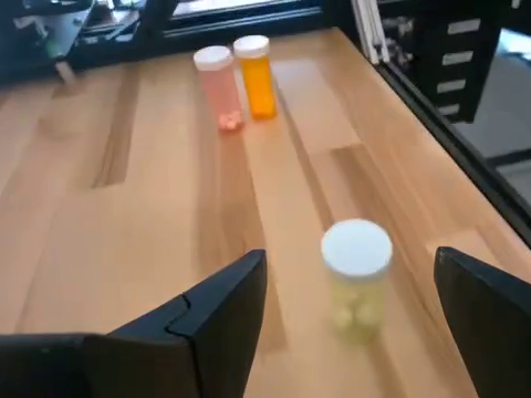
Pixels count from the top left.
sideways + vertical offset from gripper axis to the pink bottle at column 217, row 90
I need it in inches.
3.4 inches to the left and 1.7 inches up

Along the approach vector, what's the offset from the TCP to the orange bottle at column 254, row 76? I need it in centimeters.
Roughly 19.7 centimeters

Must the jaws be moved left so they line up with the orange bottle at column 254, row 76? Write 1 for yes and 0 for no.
1

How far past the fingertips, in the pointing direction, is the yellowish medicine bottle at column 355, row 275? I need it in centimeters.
Roughly 1.1 centimeters

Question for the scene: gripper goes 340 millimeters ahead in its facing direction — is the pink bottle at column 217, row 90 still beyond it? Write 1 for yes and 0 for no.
0

